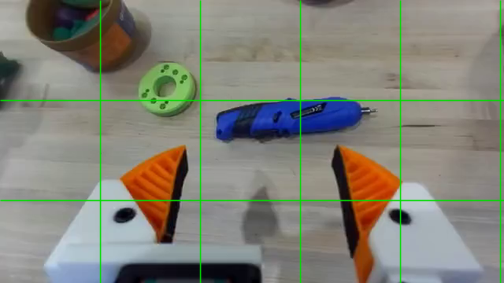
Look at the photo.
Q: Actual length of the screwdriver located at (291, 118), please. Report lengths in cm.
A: Approx. 22.4cm
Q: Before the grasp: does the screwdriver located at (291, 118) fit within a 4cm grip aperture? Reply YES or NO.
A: NO
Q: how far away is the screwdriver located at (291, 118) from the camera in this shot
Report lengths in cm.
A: Approx. 39.0cm
